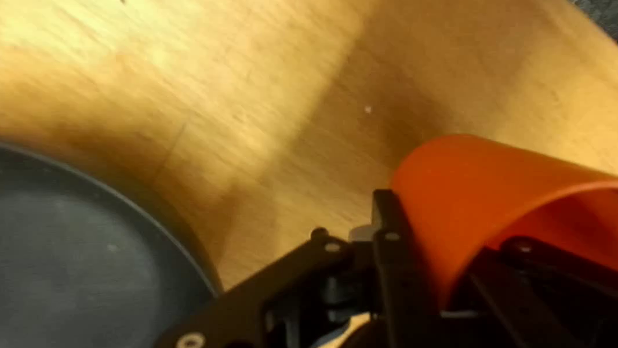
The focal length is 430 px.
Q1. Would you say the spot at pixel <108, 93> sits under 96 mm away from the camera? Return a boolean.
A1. false

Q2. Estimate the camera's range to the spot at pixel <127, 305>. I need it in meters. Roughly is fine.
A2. roughly 0.21 m

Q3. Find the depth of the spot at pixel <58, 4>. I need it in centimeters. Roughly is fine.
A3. roughly 17 cm

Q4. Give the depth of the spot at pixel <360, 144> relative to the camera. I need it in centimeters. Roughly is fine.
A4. roughly 20 cm

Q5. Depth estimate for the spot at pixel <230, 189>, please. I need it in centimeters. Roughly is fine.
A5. roughly 20 cm

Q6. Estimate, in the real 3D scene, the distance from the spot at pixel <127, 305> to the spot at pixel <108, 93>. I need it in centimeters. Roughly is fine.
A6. roughly 10 cm

